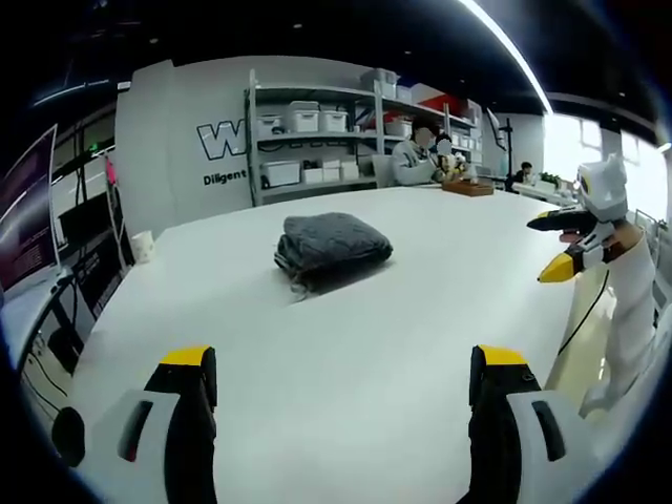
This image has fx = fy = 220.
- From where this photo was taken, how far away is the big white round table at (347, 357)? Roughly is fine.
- Estimated at 22 cm.
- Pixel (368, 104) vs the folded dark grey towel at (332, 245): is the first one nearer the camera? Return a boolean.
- false
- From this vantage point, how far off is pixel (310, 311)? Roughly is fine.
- Estimated at 30 cm.
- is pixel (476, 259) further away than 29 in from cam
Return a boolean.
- false
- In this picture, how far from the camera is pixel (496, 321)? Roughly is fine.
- About 24 cm from the camera.
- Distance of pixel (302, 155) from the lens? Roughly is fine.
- The depth is 269 cm.
